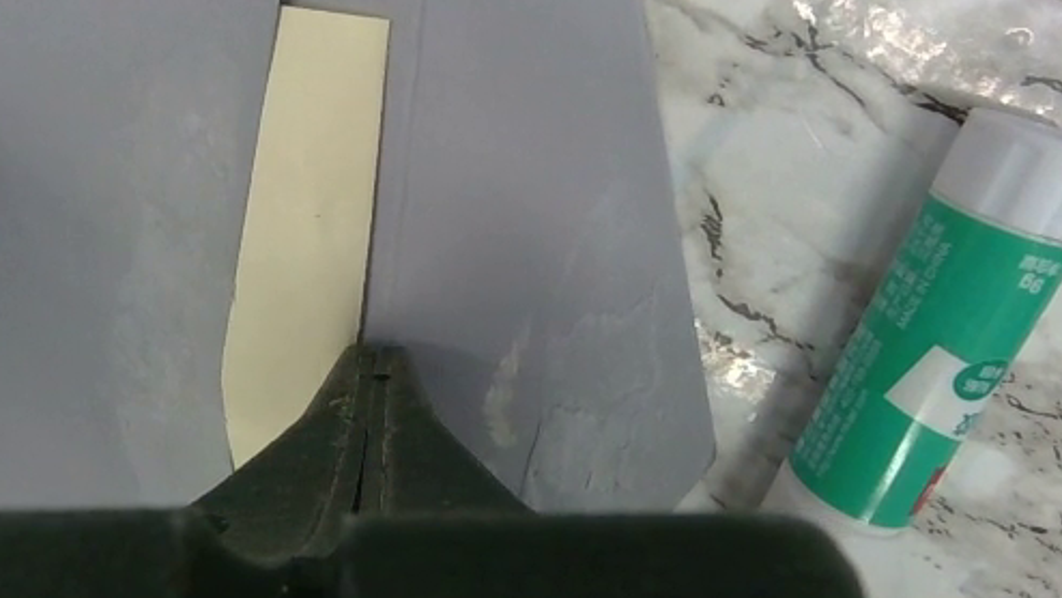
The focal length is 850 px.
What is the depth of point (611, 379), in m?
0.145
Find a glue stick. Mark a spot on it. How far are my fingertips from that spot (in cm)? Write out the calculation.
Where the fingertips would meet: at (377, 368), depth ~ 14.9 cm
Glue stick: at (923, 328), depth ~ 11.5 cm
Ahead = object depth - fingertip depth = 11.5 - 14.9 = -3.4 cm
Right of the fingertips ~ 7.6 cm
Down from the fingertips ~ -1.0 cm
Distance = sqrt(ahead**2 + right**2 + down**2) = sqrt((-3.4)**2 + 7.6**2 + (-1.0)**2) = 8.4 cm
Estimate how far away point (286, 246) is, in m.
0.147
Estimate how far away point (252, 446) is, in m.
0.164
